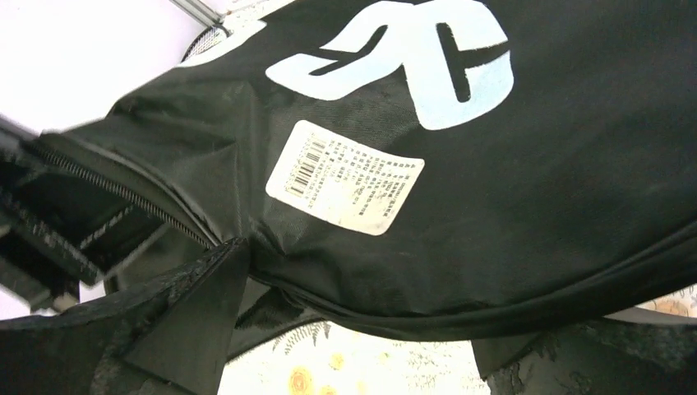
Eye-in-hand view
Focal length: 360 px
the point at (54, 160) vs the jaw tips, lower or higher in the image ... higher
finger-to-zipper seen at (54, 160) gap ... 13.8 centimeters
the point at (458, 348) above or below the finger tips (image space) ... below
